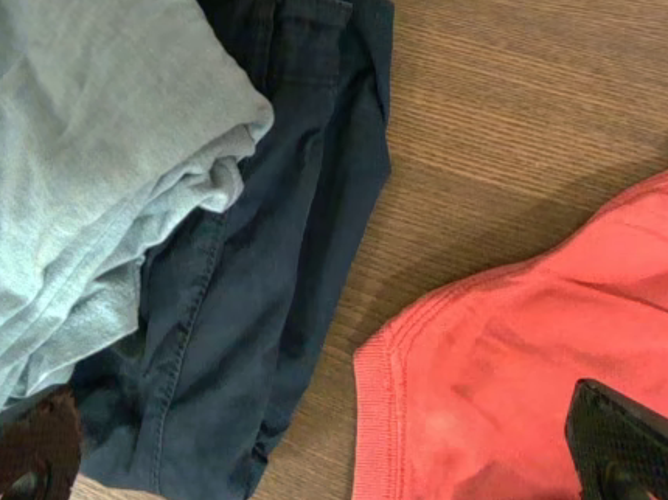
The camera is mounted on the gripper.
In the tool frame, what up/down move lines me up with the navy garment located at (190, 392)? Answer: down: 7.8 cm
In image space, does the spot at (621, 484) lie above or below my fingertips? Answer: below
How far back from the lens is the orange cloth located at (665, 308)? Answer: 21.2 cm
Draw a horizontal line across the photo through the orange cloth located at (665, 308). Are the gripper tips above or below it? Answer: below
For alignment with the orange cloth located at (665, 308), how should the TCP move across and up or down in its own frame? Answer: right: 14.4 cm / down: 5.0 cm
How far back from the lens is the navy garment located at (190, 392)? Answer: 20.7 cm
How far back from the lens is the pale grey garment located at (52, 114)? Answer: 18.0 cm
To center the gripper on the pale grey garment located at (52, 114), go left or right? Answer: left
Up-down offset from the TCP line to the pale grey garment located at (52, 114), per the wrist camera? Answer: up: 3.1 cm
